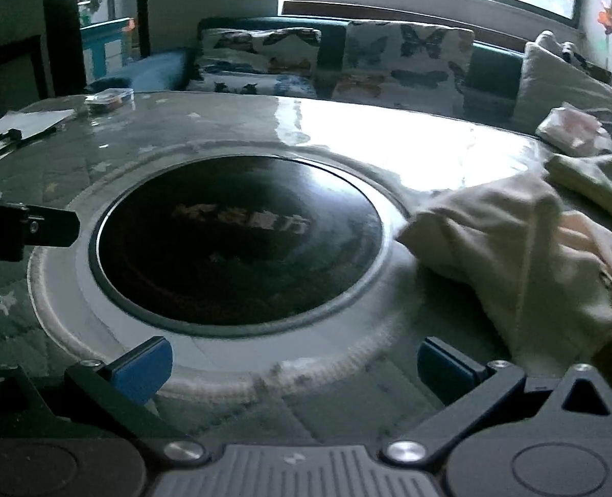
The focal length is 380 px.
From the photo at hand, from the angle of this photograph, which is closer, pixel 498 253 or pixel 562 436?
pixel 562 436

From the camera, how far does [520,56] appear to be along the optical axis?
1532mm

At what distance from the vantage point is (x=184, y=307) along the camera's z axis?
22.3 cm

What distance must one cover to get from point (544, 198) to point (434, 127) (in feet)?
1.133

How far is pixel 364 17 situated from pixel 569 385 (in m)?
2.293

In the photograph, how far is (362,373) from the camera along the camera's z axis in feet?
0.617

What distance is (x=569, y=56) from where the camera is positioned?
1466 millimetres

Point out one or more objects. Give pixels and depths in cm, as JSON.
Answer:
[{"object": "black round hob", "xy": [238, 242], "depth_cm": 27.7}, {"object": "crumpled cream garment", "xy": [545, 263], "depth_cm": 17.9}]

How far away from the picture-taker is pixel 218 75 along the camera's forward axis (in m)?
1.588

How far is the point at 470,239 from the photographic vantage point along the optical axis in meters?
0.227

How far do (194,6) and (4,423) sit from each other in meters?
2.237

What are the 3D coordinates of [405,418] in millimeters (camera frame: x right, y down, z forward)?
(49, 82, 167)

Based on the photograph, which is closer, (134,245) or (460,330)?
(460,330)

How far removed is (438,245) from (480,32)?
90.51 inches

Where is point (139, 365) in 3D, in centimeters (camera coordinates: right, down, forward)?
(-5.0, 3.6, 10.4)

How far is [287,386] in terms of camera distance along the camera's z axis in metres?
0.181

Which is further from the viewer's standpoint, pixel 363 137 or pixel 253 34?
pixel 253 34

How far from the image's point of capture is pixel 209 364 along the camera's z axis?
189 mm
